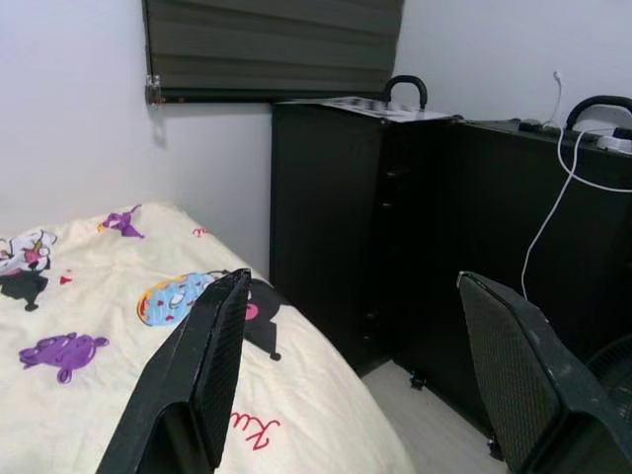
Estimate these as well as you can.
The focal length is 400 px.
Seen from the camera, pixel (192,391) lies at a depth of 0.069 m.
Out of pixel (107,372) and pixel (180,252), the one further from the camera is pixel (180,252).
Of pixel (217,378) and pixel (106,372), the more remote from the camera is pixel (106,372).
